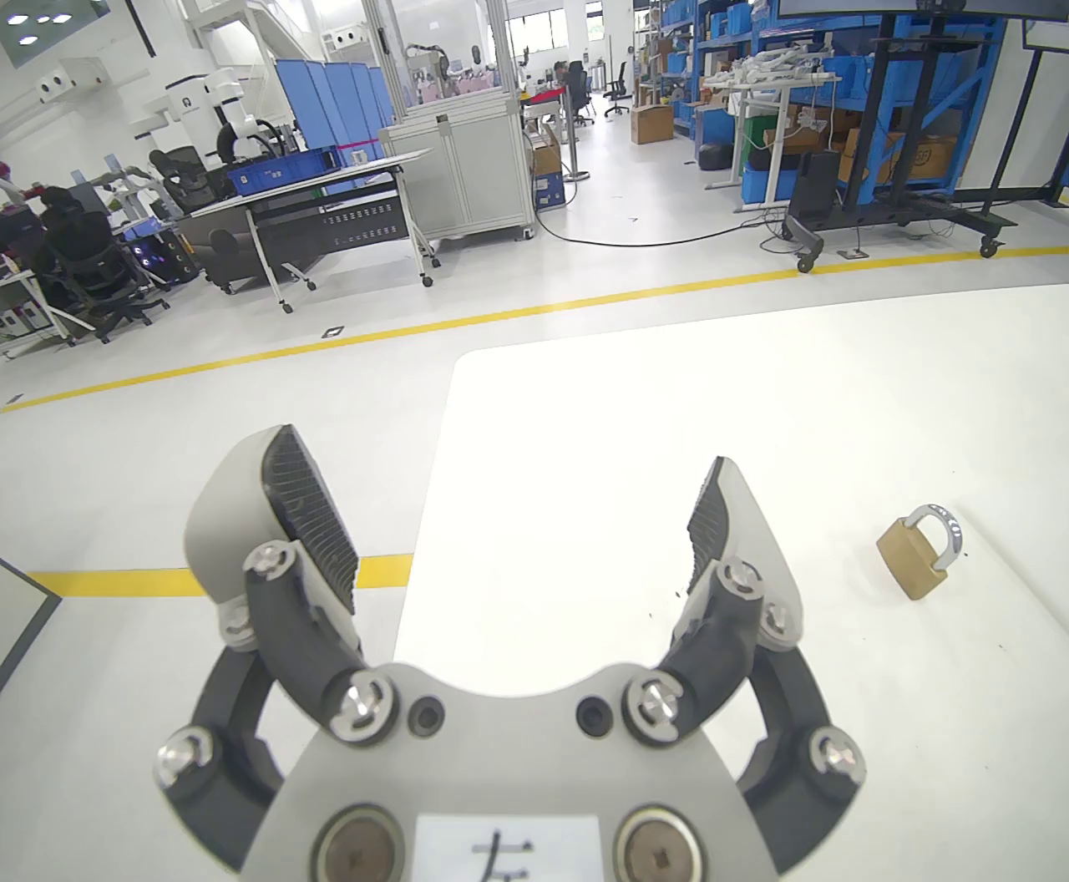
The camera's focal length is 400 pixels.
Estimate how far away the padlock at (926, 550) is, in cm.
23.2
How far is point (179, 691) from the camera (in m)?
1.01
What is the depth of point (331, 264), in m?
3.38
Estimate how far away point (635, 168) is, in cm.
400.1
